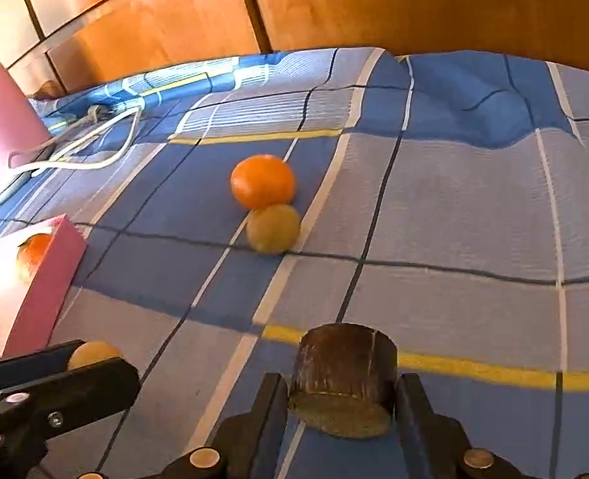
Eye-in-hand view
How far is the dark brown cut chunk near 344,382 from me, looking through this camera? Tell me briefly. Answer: About 10.8 cm.
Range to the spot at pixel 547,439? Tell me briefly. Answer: Its depth is about 10.0 cm.
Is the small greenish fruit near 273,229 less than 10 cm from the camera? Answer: no
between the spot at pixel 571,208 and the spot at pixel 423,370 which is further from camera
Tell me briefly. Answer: The spot at pixel 571,208, I'd say.
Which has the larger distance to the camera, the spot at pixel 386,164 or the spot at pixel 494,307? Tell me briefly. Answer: The spot at pixel 386,164 is farther.
